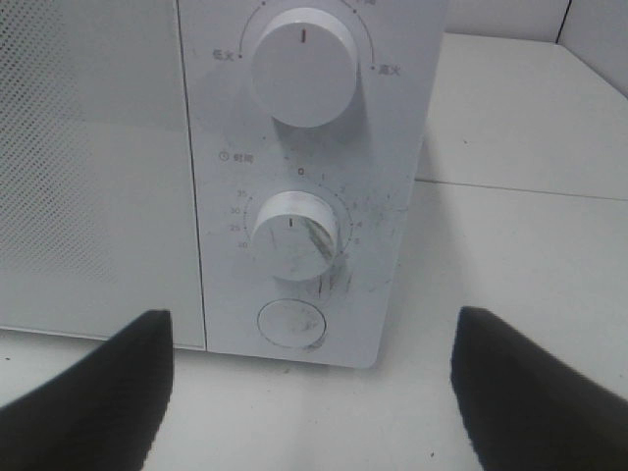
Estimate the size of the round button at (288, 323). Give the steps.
True size ≈ 3.5 cm
Edges: (258, 318), (325, 329)
Size in the image = √((325 − 258)² + (329 − 318)²) = 68 px
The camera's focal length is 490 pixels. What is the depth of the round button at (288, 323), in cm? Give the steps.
Distance from the camera = focal length × true size / size in the image = 490 × 3.5 / 68 = 25.2 cm
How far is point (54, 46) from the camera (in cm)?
18.7
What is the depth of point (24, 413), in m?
0.07
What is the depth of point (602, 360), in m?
0.32
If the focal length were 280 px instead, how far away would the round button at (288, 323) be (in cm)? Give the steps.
Distance from the camera = focal length × true size / size in the image = 280 × 3.5 / 68 = 14.4 cm
